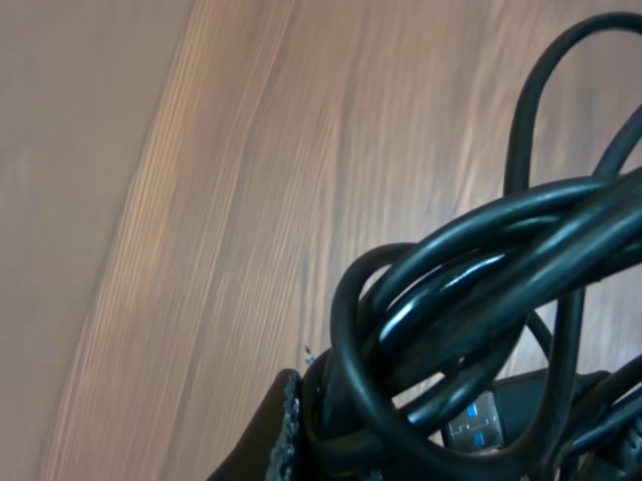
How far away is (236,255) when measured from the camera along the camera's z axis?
0.411m

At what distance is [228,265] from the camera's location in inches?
16.25

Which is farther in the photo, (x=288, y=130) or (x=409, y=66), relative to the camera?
(x=288, y=130)

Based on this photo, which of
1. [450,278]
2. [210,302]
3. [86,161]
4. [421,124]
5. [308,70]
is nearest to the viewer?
[450,278]

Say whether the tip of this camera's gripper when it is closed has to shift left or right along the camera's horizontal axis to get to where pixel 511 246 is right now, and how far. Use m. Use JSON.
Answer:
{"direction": "right", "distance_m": 0.029}

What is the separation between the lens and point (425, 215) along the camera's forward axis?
1.103ft

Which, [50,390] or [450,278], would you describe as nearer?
[450,278]

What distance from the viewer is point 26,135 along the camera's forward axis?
41.9 centimetres

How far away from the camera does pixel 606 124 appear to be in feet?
0.963

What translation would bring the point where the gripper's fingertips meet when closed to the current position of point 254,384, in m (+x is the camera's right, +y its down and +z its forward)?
(-0.058, 0.086, 0.269)

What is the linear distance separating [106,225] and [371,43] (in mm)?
345

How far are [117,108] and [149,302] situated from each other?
8.77 inches

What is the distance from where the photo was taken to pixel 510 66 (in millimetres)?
339

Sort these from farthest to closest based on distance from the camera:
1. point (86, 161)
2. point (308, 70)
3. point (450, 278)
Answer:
1. point (86, 161)
2. point (308, 70)
3. point (450, 278)

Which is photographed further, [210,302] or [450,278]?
[210,302]

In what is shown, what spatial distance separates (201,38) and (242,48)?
0.076 metres

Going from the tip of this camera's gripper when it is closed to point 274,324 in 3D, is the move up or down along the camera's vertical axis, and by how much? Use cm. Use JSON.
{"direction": "down", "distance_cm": 3.7}

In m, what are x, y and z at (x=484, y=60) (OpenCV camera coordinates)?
(0.135, -0.148, 0.351)

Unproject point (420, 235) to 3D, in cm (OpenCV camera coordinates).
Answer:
(7.7, -0.4, 33.4)

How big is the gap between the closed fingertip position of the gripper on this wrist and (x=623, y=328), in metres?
0.245

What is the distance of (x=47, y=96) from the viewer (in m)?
0.432

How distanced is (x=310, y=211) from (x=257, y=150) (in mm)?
99

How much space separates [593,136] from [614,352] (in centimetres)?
14.7

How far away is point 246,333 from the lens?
1.252ft

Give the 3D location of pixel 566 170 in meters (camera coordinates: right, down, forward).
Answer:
(0.173, -0.049, 0.298)

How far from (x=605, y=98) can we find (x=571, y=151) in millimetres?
46

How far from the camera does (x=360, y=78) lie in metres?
0.404
